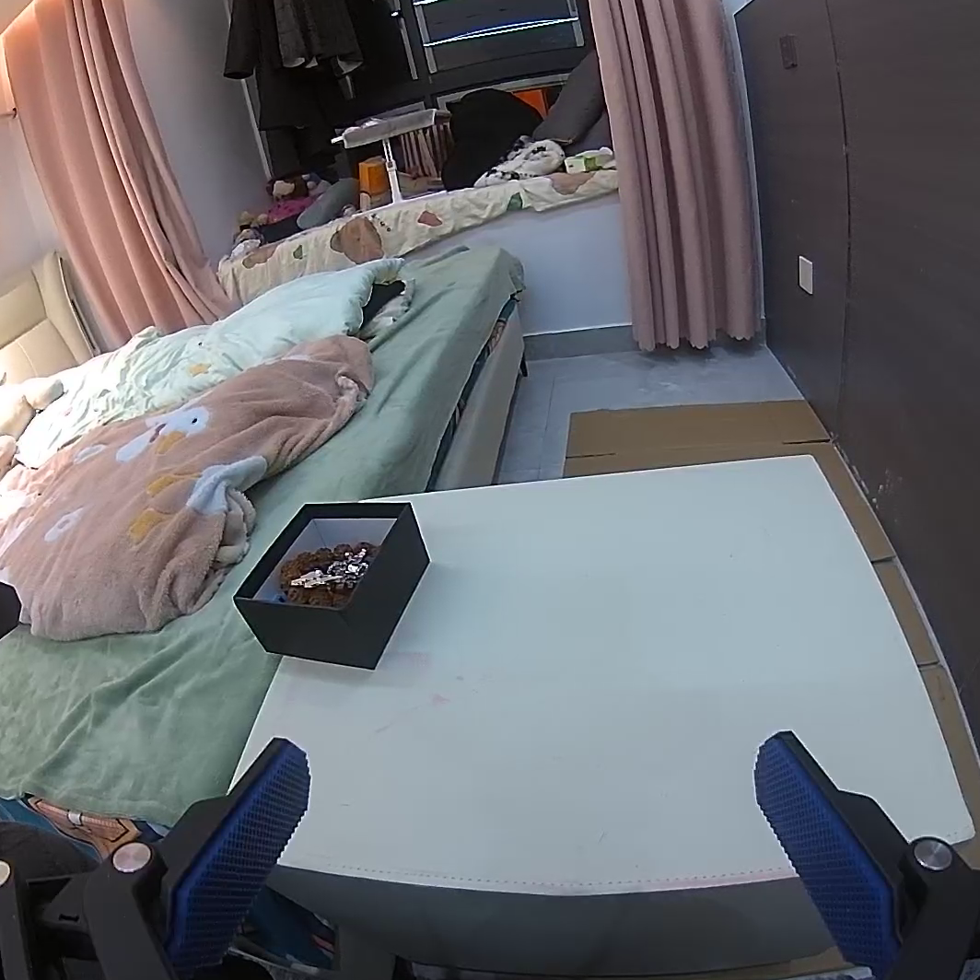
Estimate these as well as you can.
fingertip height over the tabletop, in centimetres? 17.2
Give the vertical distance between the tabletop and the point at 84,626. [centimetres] 3.3
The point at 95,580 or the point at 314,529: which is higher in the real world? point at 95,580
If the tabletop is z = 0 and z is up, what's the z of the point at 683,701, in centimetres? 0.0
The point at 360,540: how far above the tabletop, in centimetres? 2.8
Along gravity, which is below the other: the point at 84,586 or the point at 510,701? point at 510,701
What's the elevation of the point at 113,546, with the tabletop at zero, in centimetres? 8.4
